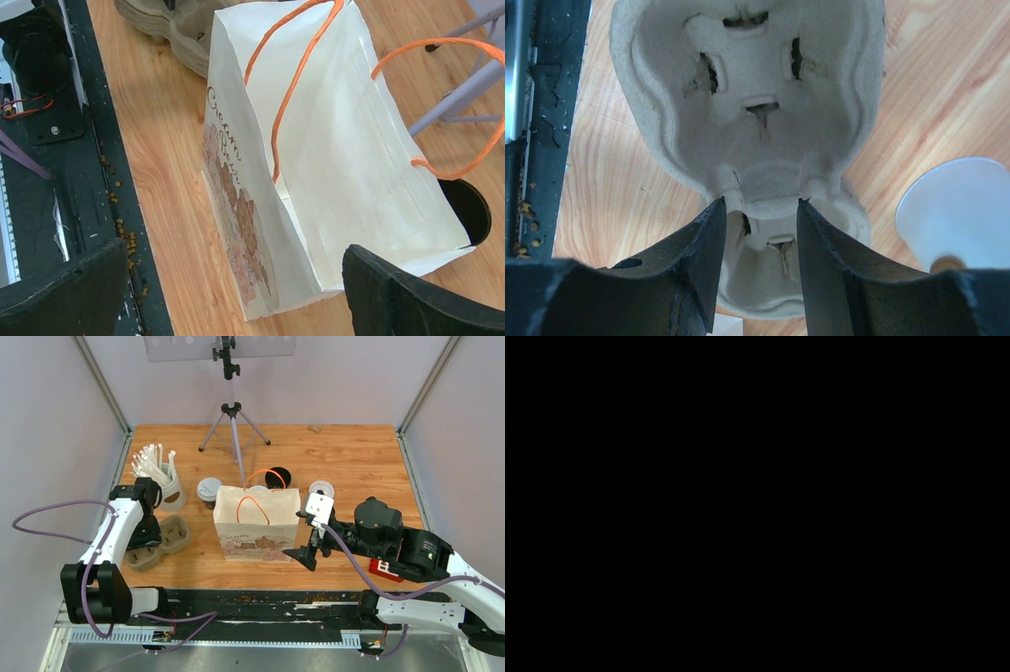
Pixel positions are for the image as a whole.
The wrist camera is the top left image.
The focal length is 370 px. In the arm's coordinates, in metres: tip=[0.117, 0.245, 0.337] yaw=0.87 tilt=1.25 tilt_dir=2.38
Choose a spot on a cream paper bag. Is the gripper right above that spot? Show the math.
Cream paper bag: at (336, 171)
Spot straight below the gripper: (198, 313)
Gap right in the image ≈ 0.125 m
Gap up in the image ≈ 0.128 m
Image right, in the arm's axes = (cos(yaw), sin(yaw)) = (cos(0.87), sin(0.87)) = (0.645, 0.764)
Image up, in the arm's axes = (-sin(yaw), cos(yaw)) = (-0.764, 0.645)
Move = gap right × image right + gap up × image up = 0.125 × (0.645, 0.764) + 0.128 × (-0.764, 0.645) = (-0.017, 0.178) m
Goal = tip + move = (0.117, 0.245) + (-0.017, 0.178) = (0.100, 0.423) m
Length of the move = √((-0.017)² + 0.178²) = 0.179 m
Lined up (within 0.02 m)? 0.179 ≥ 0.02, so no
